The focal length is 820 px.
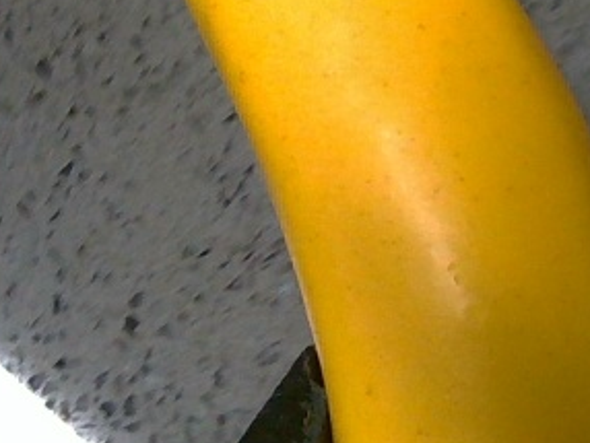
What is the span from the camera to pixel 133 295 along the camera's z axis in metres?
0.130

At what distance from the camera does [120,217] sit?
0.133 meters

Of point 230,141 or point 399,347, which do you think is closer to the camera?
point 399,347

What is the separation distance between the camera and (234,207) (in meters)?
0.133

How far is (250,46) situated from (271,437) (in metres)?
0.038

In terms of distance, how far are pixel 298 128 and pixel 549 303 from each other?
0.095ft

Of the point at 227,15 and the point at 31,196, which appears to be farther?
the point at 31,196

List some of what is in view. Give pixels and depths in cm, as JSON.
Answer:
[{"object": "banana", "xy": [419, 213], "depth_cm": 7.4}]

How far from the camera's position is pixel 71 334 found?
129 mm

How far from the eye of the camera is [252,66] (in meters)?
0.083

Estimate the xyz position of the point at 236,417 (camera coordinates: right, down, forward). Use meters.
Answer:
(-0.008, 0.029, 0.125)

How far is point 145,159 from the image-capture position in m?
0.135

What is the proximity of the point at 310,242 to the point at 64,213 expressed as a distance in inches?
2.53

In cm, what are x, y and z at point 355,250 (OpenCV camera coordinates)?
(0.6, 0.3, 7.7)

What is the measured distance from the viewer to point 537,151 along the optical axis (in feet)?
0.248

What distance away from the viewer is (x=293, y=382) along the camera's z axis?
8.8 cm

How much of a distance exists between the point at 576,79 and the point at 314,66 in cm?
7.3
